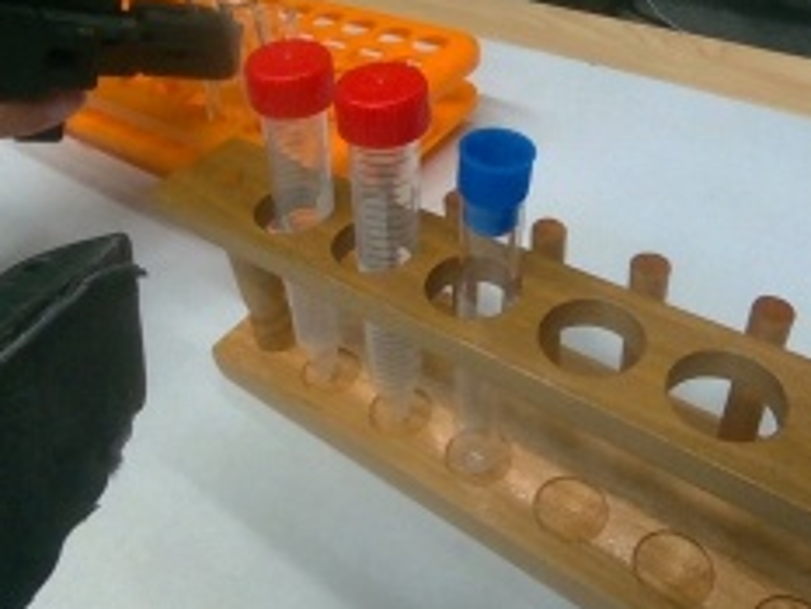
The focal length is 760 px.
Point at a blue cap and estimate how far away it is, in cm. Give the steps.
Location: (495, 151)
Edges: (488, 235), (499, 131)
Size in pixels = √((499 − 488)² + (235 − 131)²) = 105 px
Real size ≈ 2.2 cm
Depth = focal length × real size ÷ size in pixels = 760 × 2.2 ÷ 105 = 15.9 cm
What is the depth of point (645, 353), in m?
0.158
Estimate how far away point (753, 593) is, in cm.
18.5
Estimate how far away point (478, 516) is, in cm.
20.9
